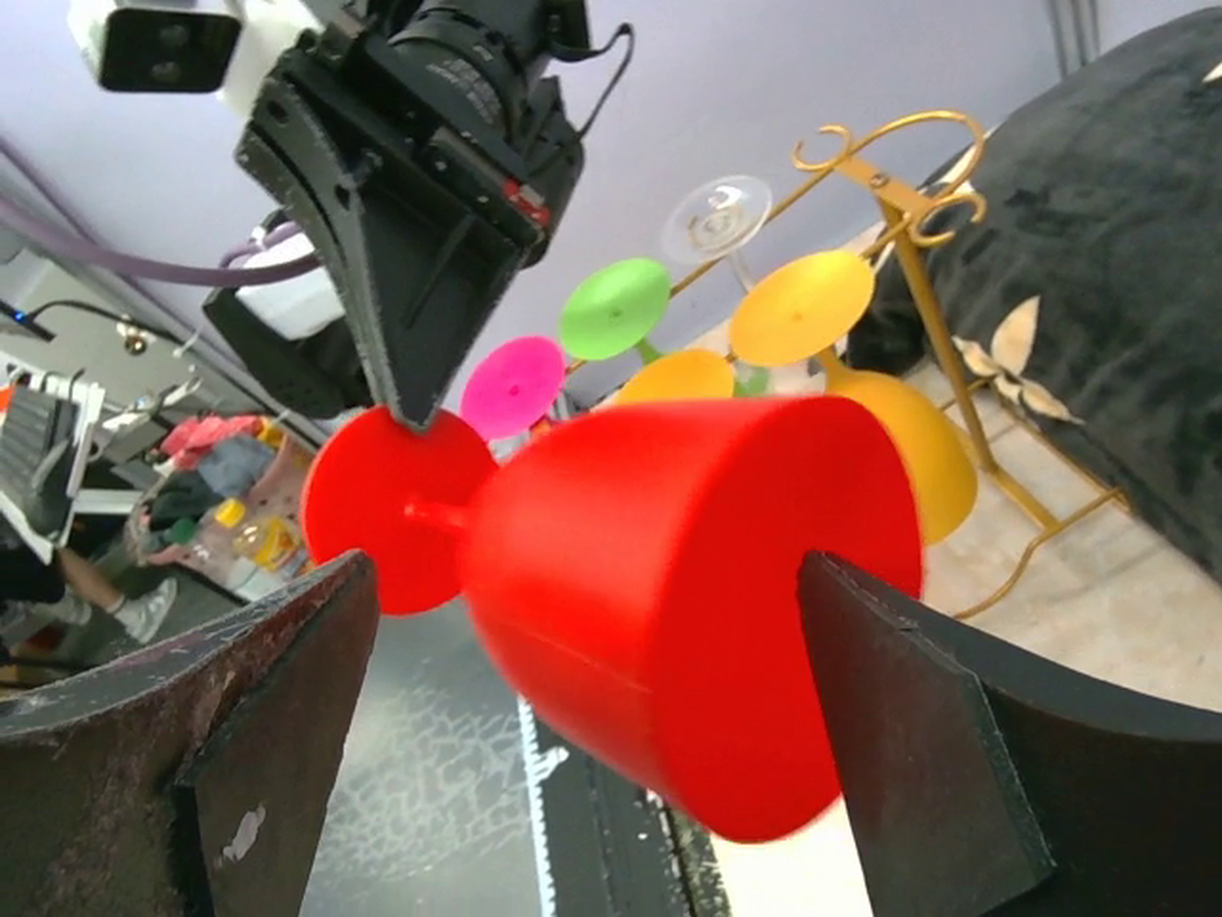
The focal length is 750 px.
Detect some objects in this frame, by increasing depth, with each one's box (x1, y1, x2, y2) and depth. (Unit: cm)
1. gold metal glass rack: [768, 111, 1128, 619]; 36.9 cm
2. black cushion: [848, 8, 1222, 581]; 47.6 cm
3. plastic bottle: [214, 499, 309, 579]; 91.8 cm
4. plastic bottle: [168, 514, 258, 594]; 93.2 cm
5. red cloth: [160, 415, 262, 470]; 100.1 cm

